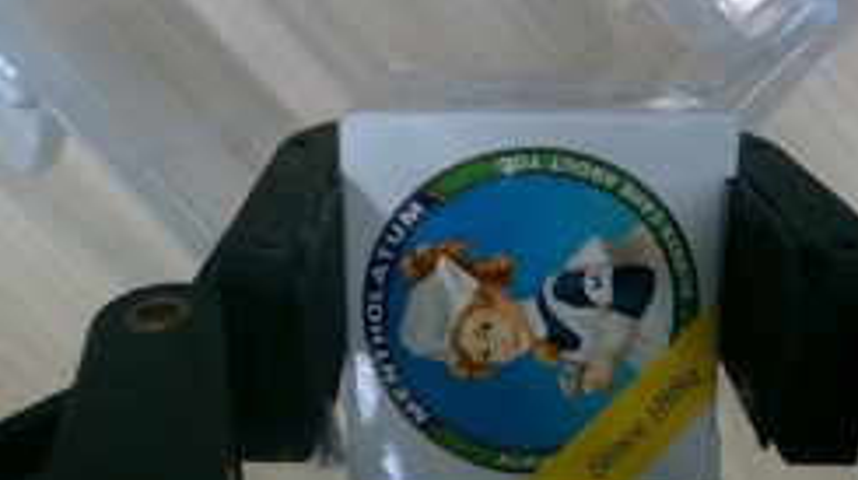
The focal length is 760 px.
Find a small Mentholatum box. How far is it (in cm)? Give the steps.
Location: (537, 183)
Edge pixels: (348, 287), (716, 287)
Size in pixels = 716 - 348 = 368 px
Physical size ≈ 4.0 cm
Distance from the camera = focal length × physical size / size in pixels = 760 × 4.0 / 368 = 8.3 cm
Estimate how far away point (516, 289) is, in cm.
8.2
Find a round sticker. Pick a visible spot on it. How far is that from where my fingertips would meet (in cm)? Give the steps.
Where the fingertips would meet: pixel (517, 180), depth ≈ 11.2 cm
Round sticker: pixel (527, 282), depth ≈ 8.2 cm
Forward = object depth - fingertip depth = 8.2 - 11.2 = -3.0 cm
Right of the fingertips ≈ -0.1 cm
Down from the fingertips ≈ 0.9 cm
Distance = √(forward² + right² + down²) = √((-3.0)² + (-0.1)² + 0.9²) = 3.1 cm
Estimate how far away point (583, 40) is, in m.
0.295
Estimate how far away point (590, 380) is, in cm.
8.3
